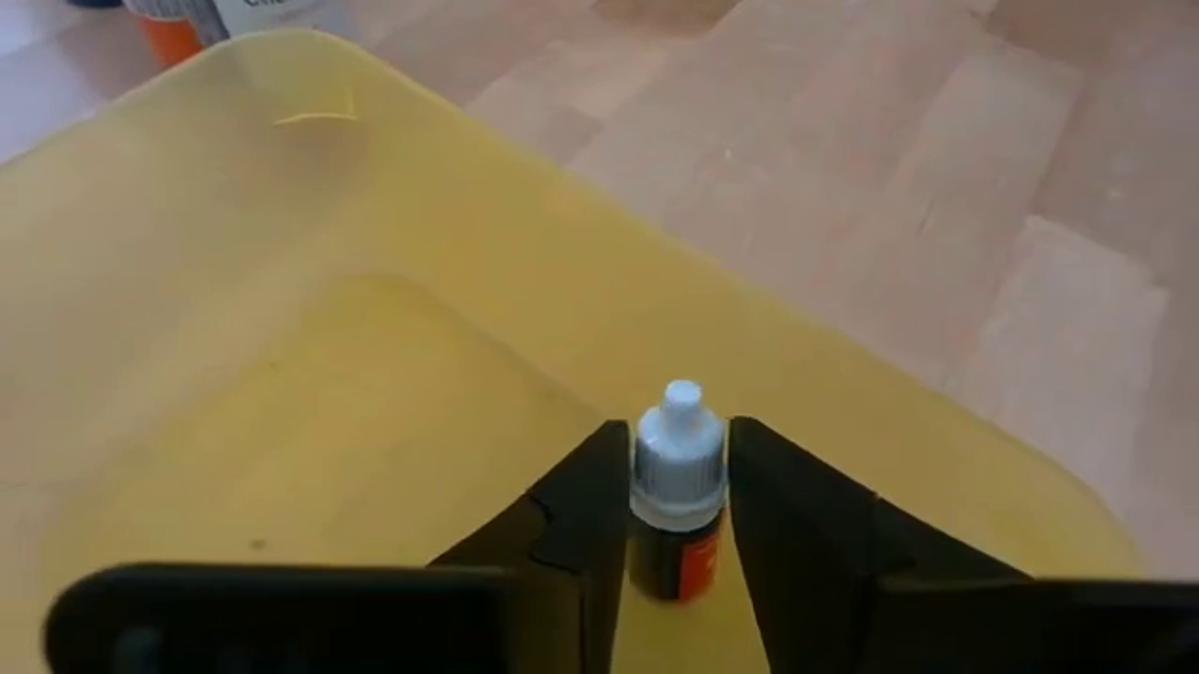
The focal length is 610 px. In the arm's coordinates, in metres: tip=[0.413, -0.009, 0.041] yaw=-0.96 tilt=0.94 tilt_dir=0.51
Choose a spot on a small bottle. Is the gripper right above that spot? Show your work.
Small bottle: at (669, 510)
Going straight down, the gripper lands at: (660, 449)
Error right in the picture ≈ 0.000 m
Error up in the picture ≈ -0.014 m
Picture right, in the arm's axes = (cos(yaw), sin(yaw)) = (cos(-0.96), sin(-0.96)) = (0.574, -0.819)
Picture up, in the arm's axes = (-sin(yaw), cos(yaw)) = (0.819, 0.574)
Move = error right · picture right + error up · picture up = 0.000 · (0.574, -0.819) + (-0.014) · (0.819, 0.574) = (-0.011, -0.008) m
Target = tip + move = (0.413, -0.009) + (-0.011, -0.008) = (0.402, -0.017) m
Distance to move = √((-0.011)² + (-0.008)²) = 0.014 m
Lined up (within 0.02 m)? 0.014 < 0.02, so yes
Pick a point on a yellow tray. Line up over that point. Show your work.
Yellow tray: at (281, 375)
Going straight down, the gripper lands at: (660, 449)
Error right in the picture ≈ -0.089 m
Error up in the picture ≈ 0.035 m
Picture right, in the arm's axes = (cos(yaw), sin(yaw)) = (cos(-0.96), sin(-0.96)) = (0.574, -0.819)
Picture up, in the arm's axes = (-sin(yaw), cos(yaw)) = (0.819, 0.574)
Move = error right · picture right + error up · picture up = -0.089 · (0.574, -0.819) + 0.035 · (0.819, 0.574) = (-0.022, 0.093) m
Target = tip + move = (0.413, -0.009) + (-0.022, 0.093) = (0.391, 0.084) m
Distance to move = √((-0.022)² + 0.093²) = 0.096 m
Already lined up (within 0.02 m)? 0.096 ≥ 0.02, so no
